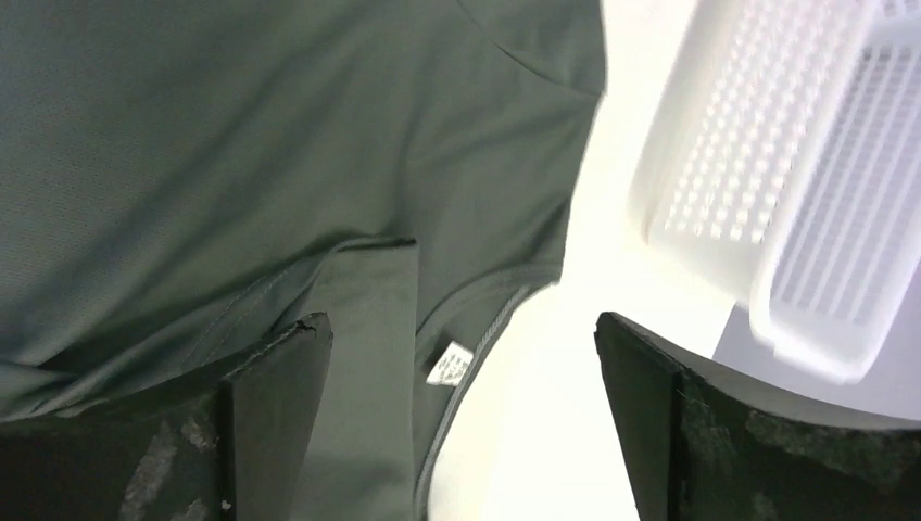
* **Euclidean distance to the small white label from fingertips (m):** 0.129
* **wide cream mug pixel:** wide cream mug not visible
